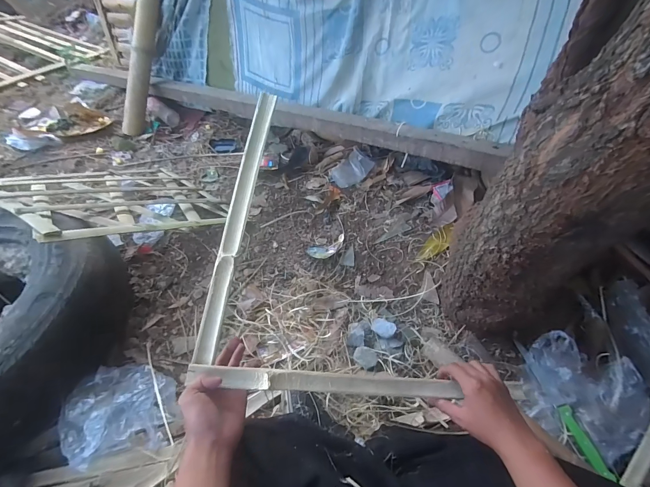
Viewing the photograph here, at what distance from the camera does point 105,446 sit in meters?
0.558

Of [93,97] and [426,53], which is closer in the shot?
[426,53]

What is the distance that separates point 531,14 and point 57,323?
1.207 m

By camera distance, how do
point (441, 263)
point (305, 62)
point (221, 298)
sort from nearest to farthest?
1. point (221, 298)
2. point (441, 263)
3. point (305, 62)

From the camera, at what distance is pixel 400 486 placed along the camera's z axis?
44.3 centimetres

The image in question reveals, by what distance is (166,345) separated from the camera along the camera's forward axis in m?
0.737

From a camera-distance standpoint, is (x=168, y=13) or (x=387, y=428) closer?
(x=387, y=428)

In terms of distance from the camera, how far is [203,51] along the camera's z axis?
131.7 cm

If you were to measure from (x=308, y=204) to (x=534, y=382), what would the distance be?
73.4 centimetres

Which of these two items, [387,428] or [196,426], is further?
[387,428]

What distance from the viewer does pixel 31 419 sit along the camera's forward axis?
1.882 ft

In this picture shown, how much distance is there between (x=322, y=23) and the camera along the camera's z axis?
104.7cm

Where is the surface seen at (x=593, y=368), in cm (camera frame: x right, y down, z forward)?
(51.8, 24.0, 60.4)

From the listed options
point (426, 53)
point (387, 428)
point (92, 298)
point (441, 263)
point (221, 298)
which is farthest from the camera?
point (426, 53)

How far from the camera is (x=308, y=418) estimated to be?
21.48 inches

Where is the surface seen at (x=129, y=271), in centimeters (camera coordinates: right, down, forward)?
(-52.1, 7.4, 87.2)

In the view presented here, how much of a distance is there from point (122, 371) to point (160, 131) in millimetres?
1084

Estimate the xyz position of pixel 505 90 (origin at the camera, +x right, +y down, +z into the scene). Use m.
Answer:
(0.455, -0.385, 0.781)

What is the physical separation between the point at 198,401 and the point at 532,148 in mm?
508

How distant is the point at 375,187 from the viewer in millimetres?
1049

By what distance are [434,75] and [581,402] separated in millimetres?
853

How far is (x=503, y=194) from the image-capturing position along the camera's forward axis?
434mm

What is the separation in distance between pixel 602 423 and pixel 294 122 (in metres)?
1.037
